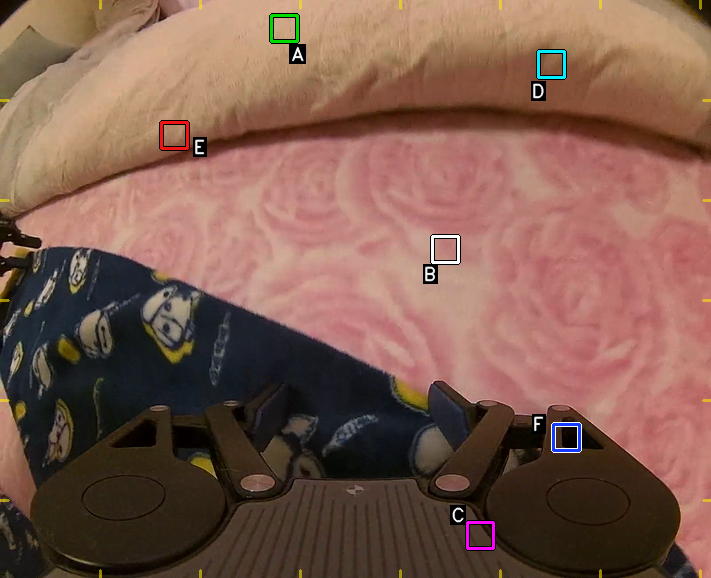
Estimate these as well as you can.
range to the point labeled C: 4 centimeters.
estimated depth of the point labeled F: 7 centimeters.
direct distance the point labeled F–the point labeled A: 34 centimeters.
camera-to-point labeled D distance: 17 centimeters.
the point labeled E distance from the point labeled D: 35 centimeters.
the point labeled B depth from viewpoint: 19 centimeters.
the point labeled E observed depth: 27 centimeters.
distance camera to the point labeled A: 21 centimeters.
